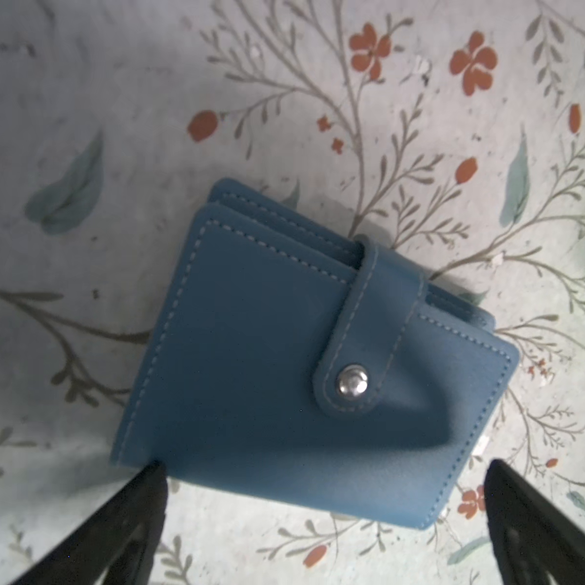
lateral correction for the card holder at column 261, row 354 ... left
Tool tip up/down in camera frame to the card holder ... up
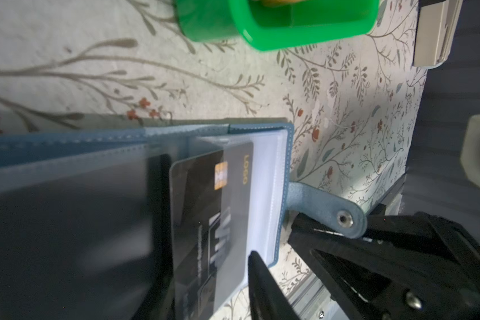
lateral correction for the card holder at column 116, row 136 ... left
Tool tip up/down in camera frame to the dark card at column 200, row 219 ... up
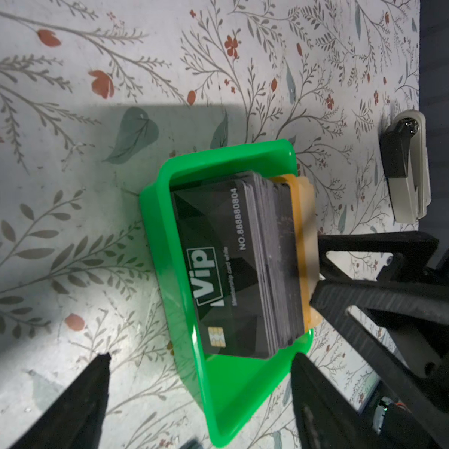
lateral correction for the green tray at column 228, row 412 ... right
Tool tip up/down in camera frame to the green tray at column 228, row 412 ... down
